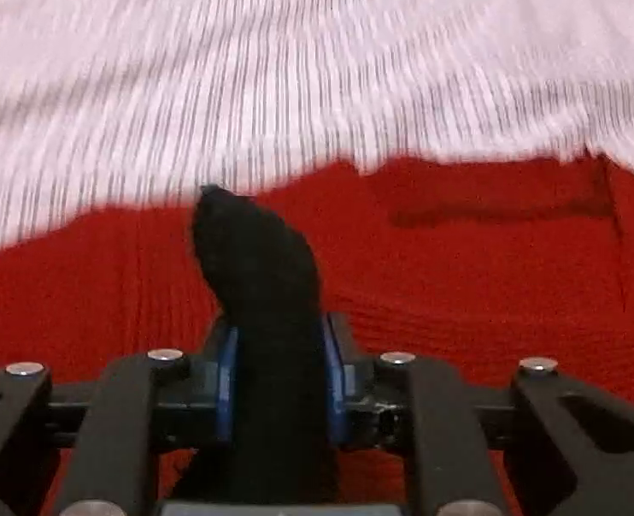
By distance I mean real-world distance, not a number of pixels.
The straight-line distance between the spot at (543,394) and the spot at (63,435) is 7.5 cm.
The estimated depth of the spot at (231,161) from the camera is 30.2 cm.
The camera is separated from the spot at (63,435) by 9.5 cm.
From where the picture was taken, the spot at (543,394) is about 9.4 cm away.
Of the two, the spot at (629,63) and the spot at (291,423), the one nearest the camera is the spot at (291,423).
The spot at (509,137) sits 33.7 cm from the camera.
The camera's distance to the spot at (138,167) comes out to 29.1 cm.
